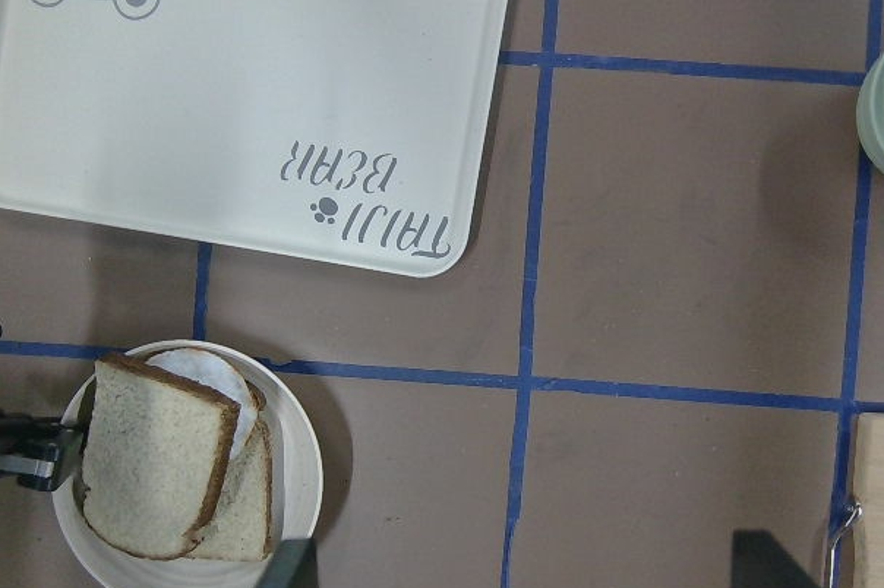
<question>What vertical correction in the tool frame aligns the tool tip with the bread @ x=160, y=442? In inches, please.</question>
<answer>down: 2.6 inches</answer>
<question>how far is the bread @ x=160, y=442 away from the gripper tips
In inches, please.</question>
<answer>15.1 inches</answer>
